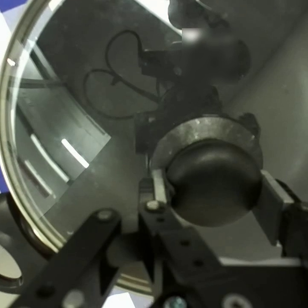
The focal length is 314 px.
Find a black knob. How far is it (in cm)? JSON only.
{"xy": [214, 179], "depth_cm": 15.0}
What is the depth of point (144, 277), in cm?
21.4
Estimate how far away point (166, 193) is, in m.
0.142
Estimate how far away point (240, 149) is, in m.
0.154
